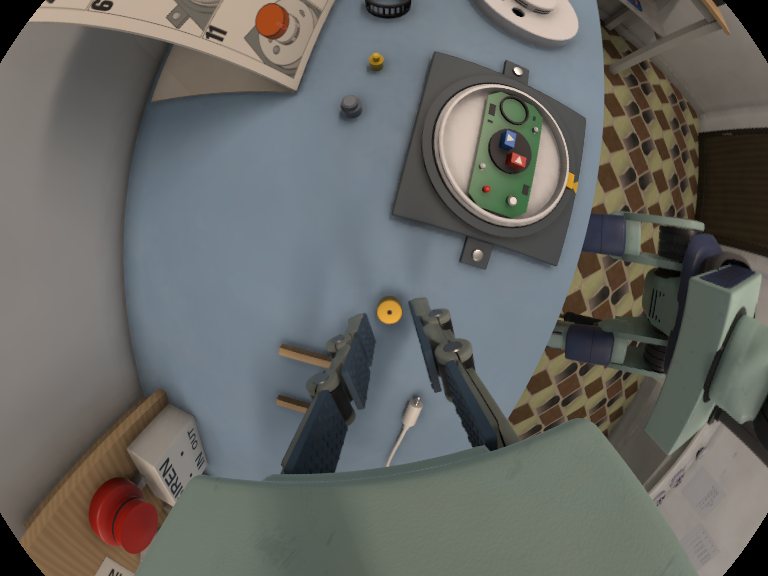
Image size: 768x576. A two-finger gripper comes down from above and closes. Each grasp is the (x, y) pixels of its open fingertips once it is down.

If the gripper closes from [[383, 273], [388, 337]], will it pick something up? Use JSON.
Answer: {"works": true}

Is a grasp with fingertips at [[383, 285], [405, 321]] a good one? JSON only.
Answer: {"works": true}

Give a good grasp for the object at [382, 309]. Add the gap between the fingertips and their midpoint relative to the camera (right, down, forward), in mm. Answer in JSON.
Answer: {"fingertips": [[363, 307], [414, 306]], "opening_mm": 42, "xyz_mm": [4, 16, 221]}

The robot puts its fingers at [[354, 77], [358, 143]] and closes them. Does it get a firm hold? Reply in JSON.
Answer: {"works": true}

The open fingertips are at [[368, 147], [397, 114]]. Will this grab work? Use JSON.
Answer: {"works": false, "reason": "misses"}

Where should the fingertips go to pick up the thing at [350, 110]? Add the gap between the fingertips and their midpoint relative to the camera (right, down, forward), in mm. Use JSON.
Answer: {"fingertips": [[351, 91], [353, 128]], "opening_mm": 34, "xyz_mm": [-25, -140, 177]}

